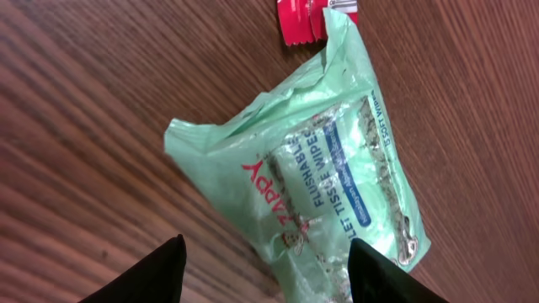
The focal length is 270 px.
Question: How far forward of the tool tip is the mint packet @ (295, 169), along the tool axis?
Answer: 0.008m.

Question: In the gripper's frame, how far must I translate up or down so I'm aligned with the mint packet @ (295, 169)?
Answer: Up by 0.028m.

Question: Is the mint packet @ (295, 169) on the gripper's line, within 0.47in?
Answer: No.

